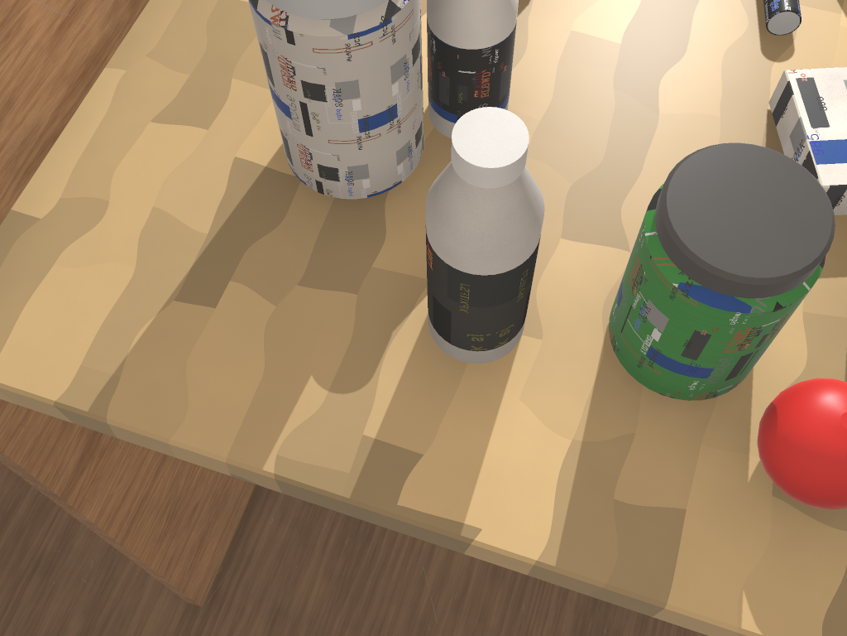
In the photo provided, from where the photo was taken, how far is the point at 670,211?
369mm

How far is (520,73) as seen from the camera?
1.845 ft

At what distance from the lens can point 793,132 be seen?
512 millimetres

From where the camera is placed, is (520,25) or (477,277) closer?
(477,277)

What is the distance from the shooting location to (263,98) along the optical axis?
55.6cm

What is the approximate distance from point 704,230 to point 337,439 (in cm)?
20.4

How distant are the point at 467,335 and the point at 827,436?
0.168 m

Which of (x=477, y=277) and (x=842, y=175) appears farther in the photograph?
(x=842, y=175)

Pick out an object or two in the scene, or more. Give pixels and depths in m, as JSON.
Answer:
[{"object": "bottle", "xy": [482, 238], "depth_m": 0.370}]

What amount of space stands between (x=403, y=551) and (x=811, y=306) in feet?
2.357

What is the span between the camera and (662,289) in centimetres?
38.4

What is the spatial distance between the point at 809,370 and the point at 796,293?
0.111 metres

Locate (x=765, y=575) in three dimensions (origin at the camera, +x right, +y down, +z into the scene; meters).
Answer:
(0.159, 0.119, 0.416)

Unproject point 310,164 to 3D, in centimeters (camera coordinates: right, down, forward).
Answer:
(-6.2, -8.5, 49.3)

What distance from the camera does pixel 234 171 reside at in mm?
530

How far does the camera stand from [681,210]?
0.369 m

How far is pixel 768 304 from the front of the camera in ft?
1.207

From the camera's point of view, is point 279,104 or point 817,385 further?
point 279,104
